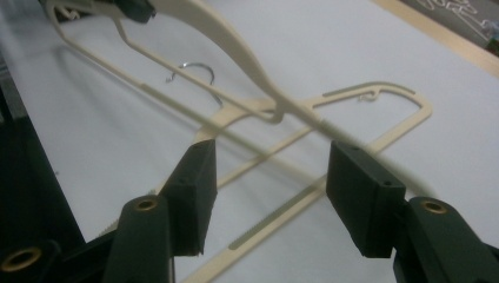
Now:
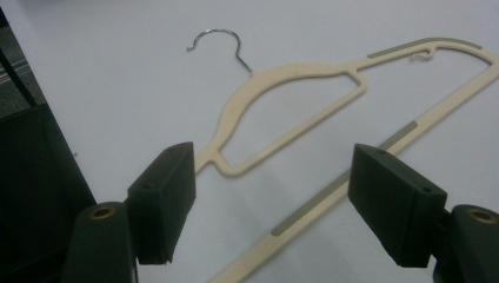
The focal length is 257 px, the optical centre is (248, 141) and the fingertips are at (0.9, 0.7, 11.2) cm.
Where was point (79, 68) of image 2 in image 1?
[64, 90]
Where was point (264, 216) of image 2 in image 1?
[223, 233]
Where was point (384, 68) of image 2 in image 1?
[336, 106]
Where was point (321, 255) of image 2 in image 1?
[270, 267]
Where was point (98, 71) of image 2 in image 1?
[82, 94]
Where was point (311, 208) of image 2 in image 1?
[265, 226]
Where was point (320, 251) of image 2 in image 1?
[269, 264]
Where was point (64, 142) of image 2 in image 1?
[45, 159]
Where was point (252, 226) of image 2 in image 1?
[211, 244]
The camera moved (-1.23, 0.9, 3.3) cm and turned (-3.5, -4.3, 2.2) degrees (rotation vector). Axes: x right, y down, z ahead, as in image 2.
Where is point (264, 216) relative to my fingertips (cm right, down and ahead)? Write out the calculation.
Match in image 1: (223, 233)
Lens distortion: small
Corrected for the turn = (223, 233) rotated by (3.5, 4.3, -2.2) degrees = (246, 216)
Disparity in x = 246 - 264 = -18 px
Pixels from centre = 246 - 248 = -2 px
Depth = (focal length * move right - pixels from centre * move ahead) / disparity = (257 * (-1.23) - (-2) * 3.3) / (-18) = (-316.11 - (-6.6)) / (-18) = -309.51 / (-18) = 17.2 cm
Right of the camera = (x - centre x) * depth / focal length = (264 - 248) * 17.2 / 257 = 1.1 cm
Down from the camera = (y - centre y) * depth / focal length = (216 - 141) * 17.2 / 257 = 5.0 cm
Offset = (right, down, depth) - fingertips = (1.1, 5.0, 17.2) - (0.9, 0.7, 11.2) = (0.2, 4.3, 6.0) cm
Would the fingertips close on that exact spot? no
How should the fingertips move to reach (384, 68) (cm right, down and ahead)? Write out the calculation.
Match in image 1: (336, 106)
Lens distortion: small
Corrected for the turn = (336, 106) rotated by (3.5, 4.3, -2.2) degrees = (357, 85)
Disparity in x = 357 - 384 = -27 px
Pixels from centre = 357 - 248 = 109 px
Depth = (focal length * move right - pixels from centre * move ahead) / disparity = (257 * (-1.23) - 109 * 3.3) / (-27) = (-316.11 - 359.7) / (-27) = -675.81 / (-27) = 25.0 cm
Right of the camera = (x - centre x) * depth / focal length = (384 - 248) * 25.0 / 257 = 13.2 cm
Down from the camera = (y - centre y) * depth / focal length = (68 - 141) * 25.0 / 257 = -7.1 cm
Offset = (right, down, depth) - fingertips = (13.2, -7.1, 25.0) - (0.9, 0.7, 11.2) = (12.3, -7.8, 13.8) cm
Would the fingertips close on that exact spot? no
